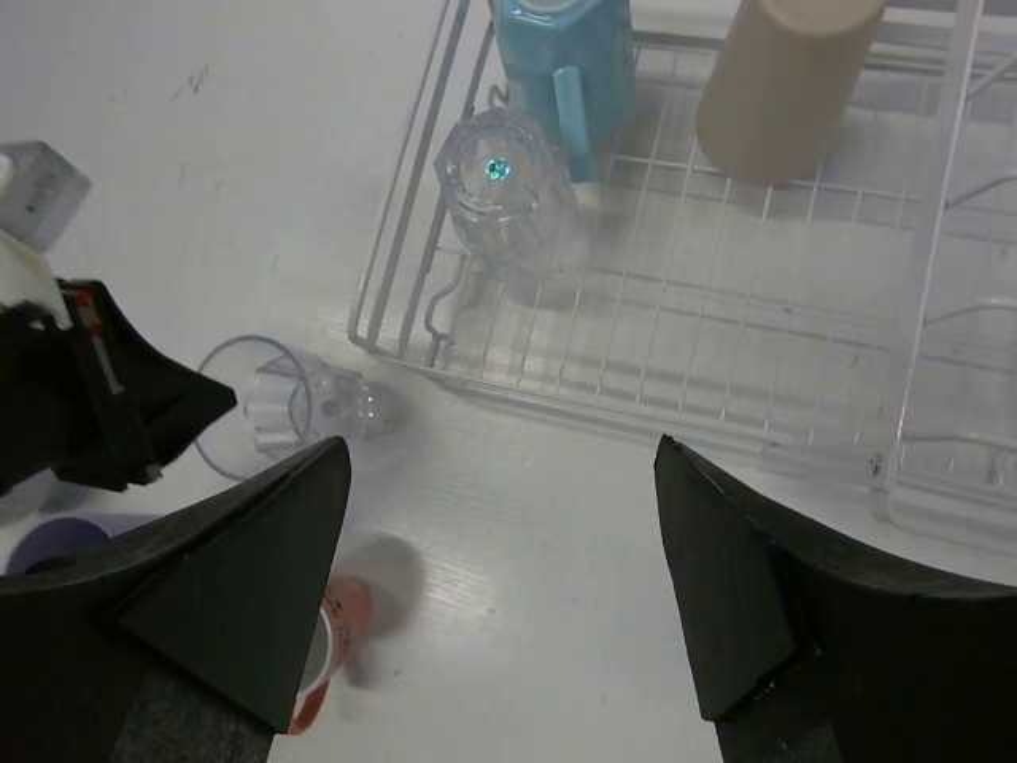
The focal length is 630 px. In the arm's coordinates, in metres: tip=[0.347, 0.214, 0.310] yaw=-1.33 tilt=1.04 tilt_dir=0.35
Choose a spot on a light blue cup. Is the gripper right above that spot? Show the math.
Light blue cup: at (566, 48)
Going straight down, the gripper lands at: (593, 469)
Offset right in the image ≈ 0.001 m
Offset up in the image ≈ 0.216 m
Image right, in the arm's axes = (cos(yaw), sin(yaw)) = (cos(-1.33), sin(-1.33)) = (0.238, -0.971)
Image up, in the arm's axes = (-sin(yaw), cos(yaw)) = (0.971, 0.238)
Move = offset right * image right + offset up * image up = 0.001 * (0.238, -0.971) + 0.216 * (0.971, 0.238) = (0.210, 0.050) m
Target = tip + move = (0.347, 0.214) + (0.210, 0.050) = (0.557, 0.264) m
Length of the move = sqrt(0.210^2 + 0.050^2) = 0.216 m
Lined up (within 0.02 m)? 0.216 >= 0.02, so no
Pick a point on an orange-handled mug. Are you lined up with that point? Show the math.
Orange-handled mug: at (344, 615)
Going straight down, the gripper lands at: (593, 469)
Offset right in the image ≈ -0.150 m
Offset up in the image ≈ -0.092 m
Image right, in the arm's axes = (cos(yaw), sin(yaw)) = (cos(-1.33), sin(-1.33)) = (0.238, -0.971)
Image up, in the arm's axes = (-sin(yaw), cos(yaw)) = (0.971, 0.238)
Move = offset right * image right + offset up * image up = -0.150 * (0.238, -0.971) + (-0.092) * (0.971, 0.238) = (-0.125, 0.124) m
Target = tip + move = (0.347, 0.214) + (-0.125, 0.124) = (0.222, 0.338) m
Length of the move = sqrt((-0.125)^2 + 0.124^2) = 0.176 m
Lined up (within 0.02 m)? 0.176 >= 0.02, so no
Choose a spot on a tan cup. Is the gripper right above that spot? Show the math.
Tan cup: at (792, 56)
Going straight down, the gripper lands at: (593, 469)
Offset right in the image ≈ 0.109 m
Offset up in the image ≈ 0.192 m
Image right, in the arm's axes = (cos(yaw), sin(yaw)) = (cos(-1.33), sin(-1.33)) = (0.238, -0.971)
Image up, in the arm's axes = (-sin(yaw), cos(yaw)) = (0.971, 0.238)
Move = offset right * image right + offset up * image up = 0.109 * (0.238, -0.971) + 0.192 * (0.971, 0.238) = (0.212, -0.060) m
Target = tip + move = (0.347, 0.214) + (0.212, -0.060) = (0.559, 0.154) m
Length of the move = sqrt(0.212^2 + (-0.060)^2) = 0.220 m
Lined up (within 0.02 m)? 0.220 >= 0.02, so no
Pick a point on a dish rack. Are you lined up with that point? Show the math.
Dish rack: at (817, 329)
Going straight down, the gripper lands at: (593, 469)
Offset right in the image ≈ 0.154 m
Offset up in the image ≈ 0.095 m
Image right, in the arm's axes = (cos(yaw), sin(yaw)) = (cos(-1.33), sin(-1.33)) = (0.238, -0.971)
Image up, in the arm's axes = (-sin(yaw), cos(yaw)) = (0.971, 0.238)
Move = offset right * image right + offset up * image up = 0.154 * (0.238, -0.971) + 0.095 * (0.971, 0.238) = (0.129, -0.127) m
Target = tip + move = (0.347, 0.214) + (0.129, -0.127) = (0.476, 0.087) m
Length of the move = sqrt(0.129^2 + (-0.127)^2) = 0.181 m
Lined up (within 0.02 m)? 0.181 >= 0.02, so no
